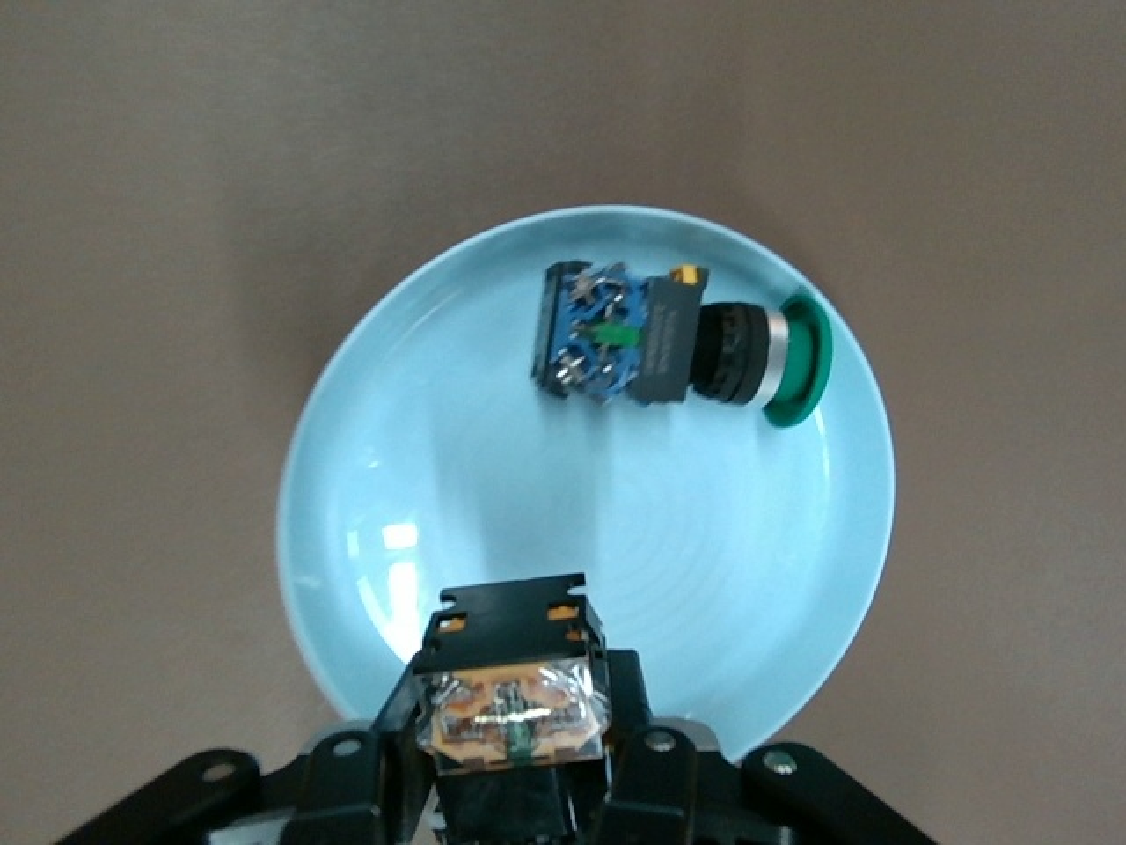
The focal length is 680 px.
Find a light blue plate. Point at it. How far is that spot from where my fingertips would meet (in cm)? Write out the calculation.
Where the fingertips would meet: at (525, 688), depth ≈ 16.4 cm
Light blue plate: at (725, 536), depth ≈ 22.6 cm
Forward = object depth − fingertip depth = 22.6 − 16.4 = 6.2 cm
Right of the fingertips ≈ 6.2 cm
Down from the fingertips ≈ -2.7 cm
Total distance = √(forward² + right² + down²) = √(6.2² + 6.2² + (-2.7)²) = 9.2 cm
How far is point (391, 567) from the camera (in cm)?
20.5
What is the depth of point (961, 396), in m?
0.235
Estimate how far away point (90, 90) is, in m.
0.168
